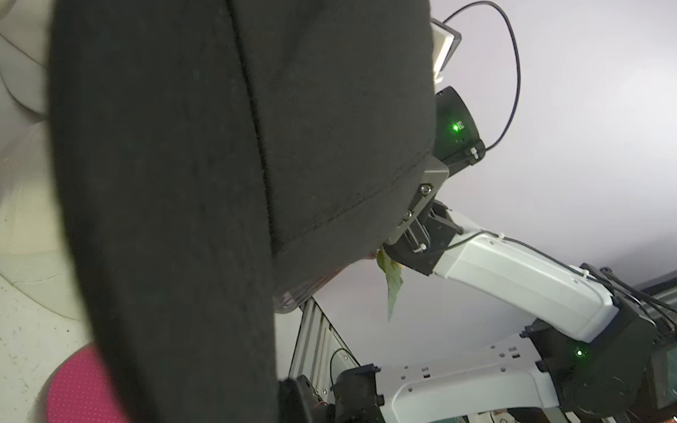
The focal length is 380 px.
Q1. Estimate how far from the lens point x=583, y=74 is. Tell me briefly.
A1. Point x=583, y=74 appears at a camera distance of 0.690 m.

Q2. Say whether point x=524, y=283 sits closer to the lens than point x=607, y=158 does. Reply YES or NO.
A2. YES

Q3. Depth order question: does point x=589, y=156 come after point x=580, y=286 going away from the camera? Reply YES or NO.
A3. YES

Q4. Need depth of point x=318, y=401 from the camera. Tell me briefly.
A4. From the lens, point x=318, y=401 is about 0.671 m away.

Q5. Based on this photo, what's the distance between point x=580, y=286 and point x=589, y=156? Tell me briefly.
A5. A string stretched from point x=580, y=286 to point x=589, y=156 would measure 0.365 m.

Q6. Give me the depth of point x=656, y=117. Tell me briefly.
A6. The depth of point x=656, y=117 is 0.708 m.

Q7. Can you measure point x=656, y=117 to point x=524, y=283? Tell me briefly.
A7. The straight-line distance between point x=656, y=117 and point x=524, y=283 is 0.463 m.

